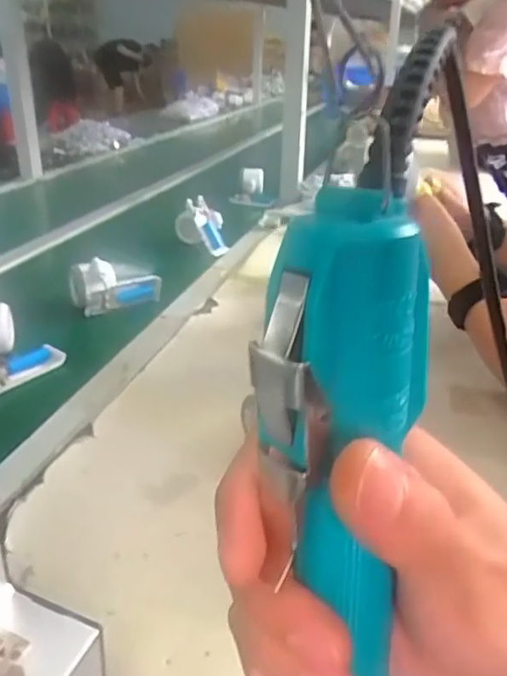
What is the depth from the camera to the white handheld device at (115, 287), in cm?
77.9
